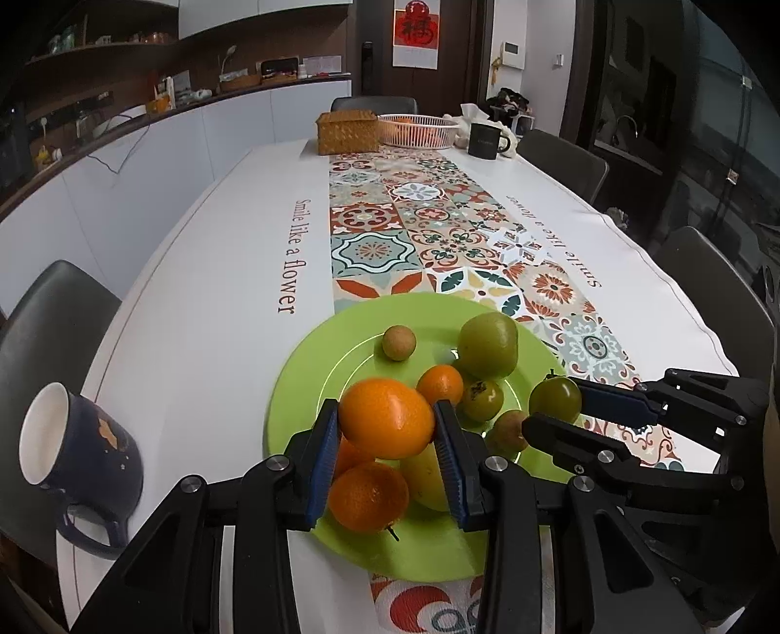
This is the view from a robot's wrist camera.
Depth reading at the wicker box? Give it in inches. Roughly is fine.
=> Maybe 25 in.
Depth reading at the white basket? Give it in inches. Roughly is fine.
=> Maybe 27 in.
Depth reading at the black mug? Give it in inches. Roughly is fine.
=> Maybe 26 in.
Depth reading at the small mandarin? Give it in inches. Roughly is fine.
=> Maybe 8 in.
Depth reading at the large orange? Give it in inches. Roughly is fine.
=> Maybe 4 in.
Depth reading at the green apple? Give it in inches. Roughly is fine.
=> Maybe 8 in.
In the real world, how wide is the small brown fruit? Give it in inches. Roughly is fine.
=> Looks like 1 in.
